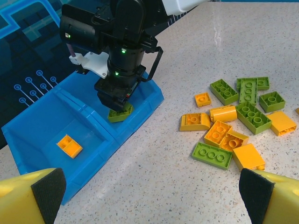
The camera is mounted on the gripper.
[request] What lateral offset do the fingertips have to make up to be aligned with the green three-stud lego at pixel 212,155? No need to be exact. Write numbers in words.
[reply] Right by one hundred nine millimetres
